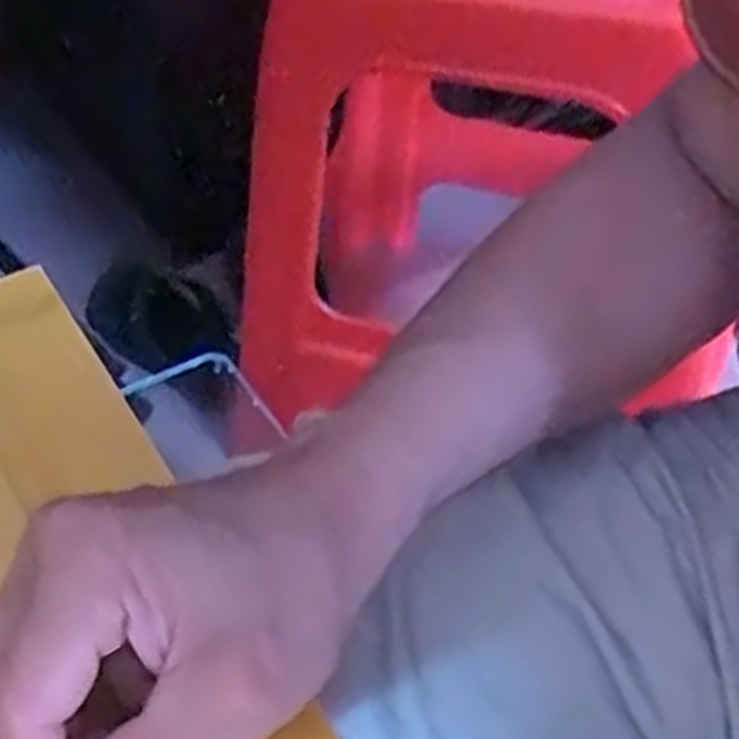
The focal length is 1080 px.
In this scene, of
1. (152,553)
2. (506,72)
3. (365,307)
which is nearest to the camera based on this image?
(152,553)

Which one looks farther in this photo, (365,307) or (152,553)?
(365,307)

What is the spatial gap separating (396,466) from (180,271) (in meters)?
0.915

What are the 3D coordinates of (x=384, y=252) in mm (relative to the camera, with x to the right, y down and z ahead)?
(11, -127, 1219)

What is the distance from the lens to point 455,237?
4.171 feet

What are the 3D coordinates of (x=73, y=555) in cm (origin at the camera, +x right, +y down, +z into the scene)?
(-7.1, 4.4, 24.8)

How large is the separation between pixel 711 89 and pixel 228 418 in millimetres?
635

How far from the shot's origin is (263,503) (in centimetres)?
28.3

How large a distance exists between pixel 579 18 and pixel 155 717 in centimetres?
64.5

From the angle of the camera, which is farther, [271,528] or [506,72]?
[506,72]

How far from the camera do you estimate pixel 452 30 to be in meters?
0.756

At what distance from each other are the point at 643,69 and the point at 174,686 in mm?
657

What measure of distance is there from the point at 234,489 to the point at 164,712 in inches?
2.43

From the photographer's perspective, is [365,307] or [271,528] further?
[365,307]

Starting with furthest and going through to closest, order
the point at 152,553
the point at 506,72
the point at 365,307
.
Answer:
the point at 365,307
the point at 506,72
the point at 152,553

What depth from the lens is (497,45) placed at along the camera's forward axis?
768 mm

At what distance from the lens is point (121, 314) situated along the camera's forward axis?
1.153 meters

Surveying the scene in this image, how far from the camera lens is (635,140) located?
420 mm

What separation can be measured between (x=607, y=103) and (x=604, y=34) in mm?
46

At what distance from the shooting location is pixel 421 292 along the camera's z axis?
4.190ft

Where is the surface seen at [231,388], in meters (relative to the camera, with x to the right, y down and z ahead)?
(-0.127, 0.018, 0.971)

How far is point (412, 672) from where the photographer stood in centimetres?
36.9

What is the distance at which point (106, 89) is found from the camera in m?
1.048
